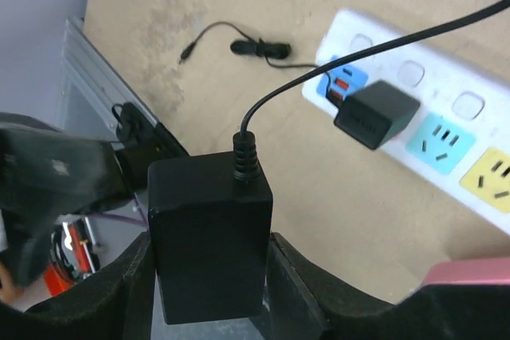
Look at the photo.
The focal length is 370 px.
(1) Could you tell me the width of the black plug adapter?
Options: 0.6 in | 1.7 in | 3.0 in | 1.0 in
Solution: 1.7 in
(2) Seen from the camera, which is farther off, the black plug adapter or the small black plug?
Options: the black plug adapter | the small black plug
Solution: the small black plug
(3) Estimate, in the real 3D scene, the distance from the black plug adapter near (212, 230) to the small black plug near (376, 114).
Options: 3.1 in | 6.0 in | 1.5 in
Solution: 6.0 in
